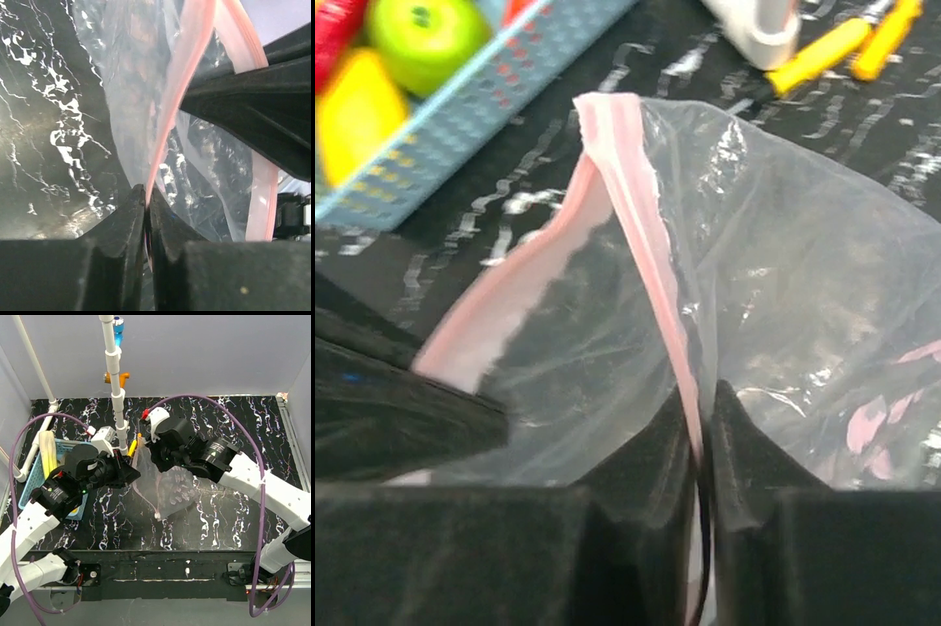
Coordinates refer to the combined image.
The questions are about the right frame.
Need the left-right offset of the green apple near [426, 29] wrt the fingertips. Reply in plain English.
=> To be in line with the green apple near [426, 29], the fingertips should slide 175 millimeters to the left.
Check the distance from my fingertips to the red chili near [324, 39]. Reply in plain English.
=> The gap from the gripper tips to the red chili near [324, 39] is around 378 millimeters.
Along the gripper's pointing direction, would the green apple near [426, 29] lie beyond a 130 millimeters advance? Return a boolean.
=> true
Is the gripper more to the left than the light-blue basket near [481, 98] is? Return a boolean.
=> false
What is the forward (approach-axis) distance from the jaw tips to the light-blue basket near [481, 98]? Reply in plain English.
=> The forward offset of the light-blue basket near [481, 98] from the gripper's fingertips along the tool axis is 271 millimeters.
